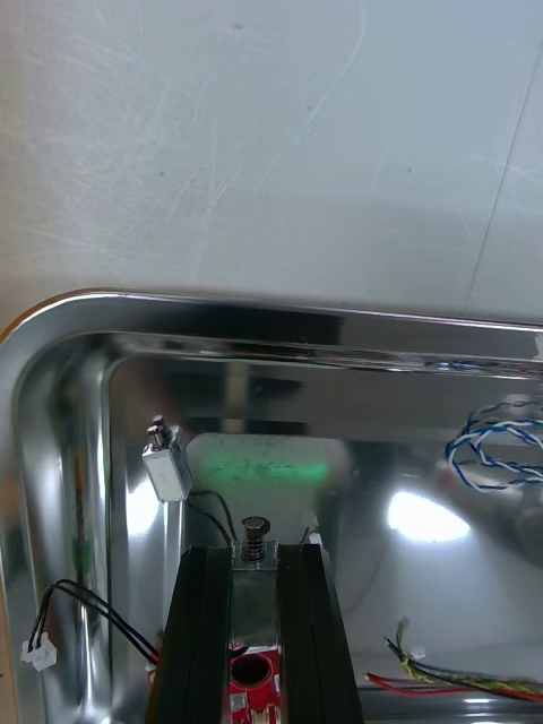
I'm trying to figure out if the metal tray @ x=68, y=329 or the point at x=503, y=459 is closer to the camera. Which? the metal tray @ x=68, y=329
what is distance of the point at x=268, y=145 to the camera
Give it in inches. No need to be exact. 5in
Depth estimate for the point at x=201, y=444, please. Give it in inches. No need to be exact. 7in
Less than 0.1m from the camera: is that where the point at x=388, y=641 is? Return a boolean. false
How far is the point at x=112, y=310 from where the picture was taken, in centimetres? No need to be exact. 12cm
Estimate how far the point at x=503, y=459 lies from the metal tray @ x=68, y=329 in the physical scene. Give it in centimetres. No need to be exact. 17cm
